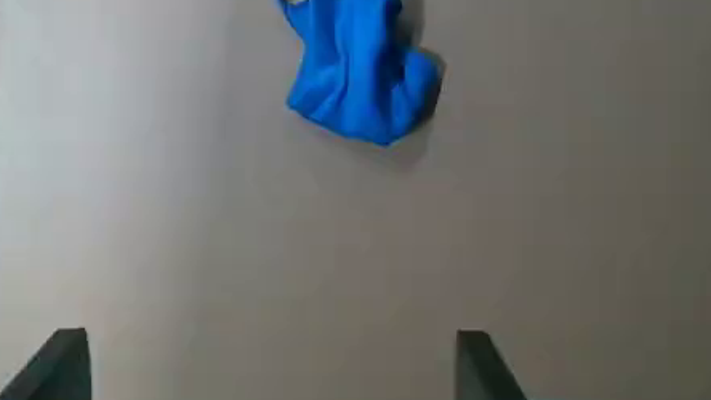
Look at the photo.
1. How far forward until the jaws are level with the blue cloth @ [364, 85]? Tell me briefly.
36.0 centimeters in the pointing direction.
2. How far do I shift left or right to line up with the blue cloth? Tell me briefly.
About 5.1 centimeters right, I think.
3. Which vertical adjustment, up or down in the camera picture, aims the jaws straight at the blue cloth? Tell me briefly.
Up.
